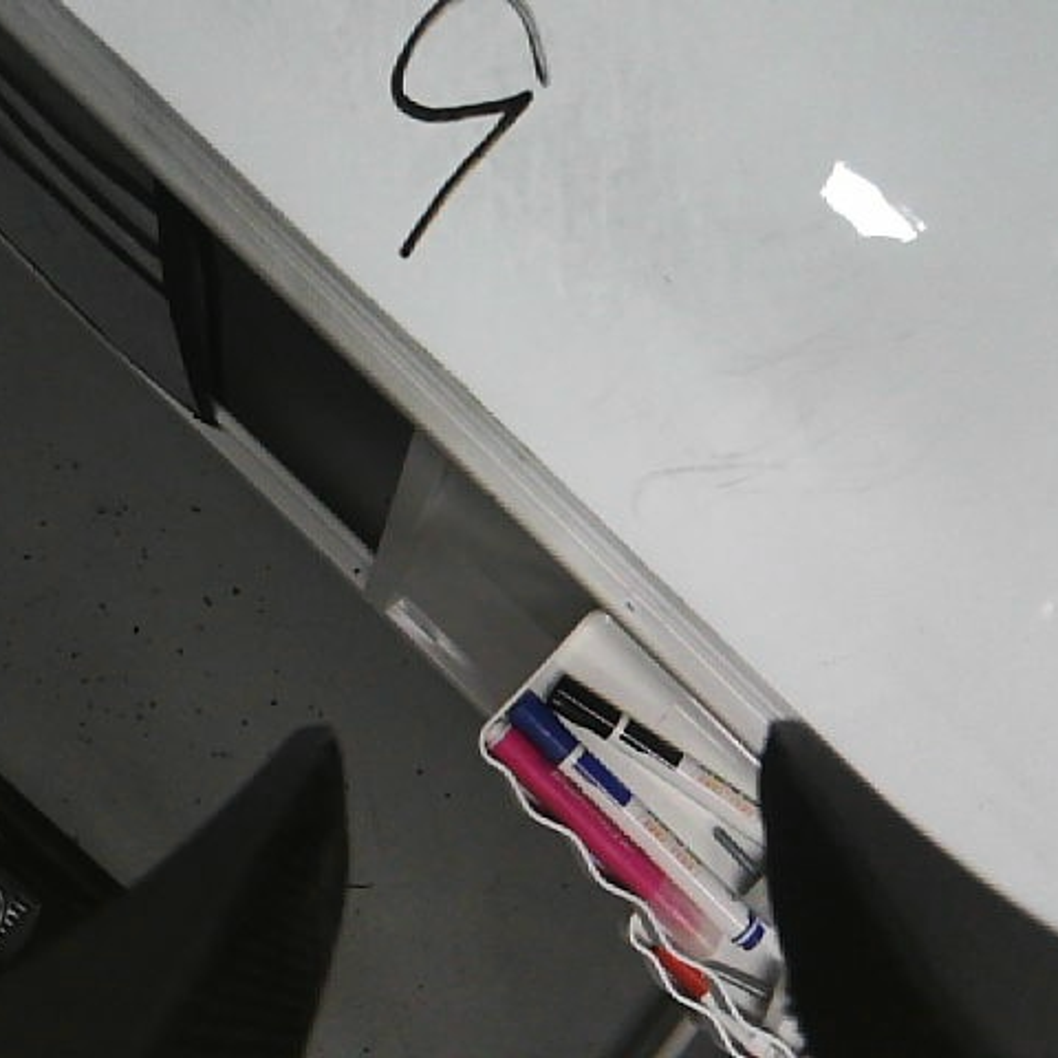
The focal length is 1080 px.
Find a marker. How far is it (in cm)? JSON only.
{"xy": [532, 717], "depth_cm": 46.4}
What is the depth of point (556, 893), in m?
1.108
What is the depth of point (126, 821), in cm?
103.0
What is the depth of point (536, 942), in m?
1.090
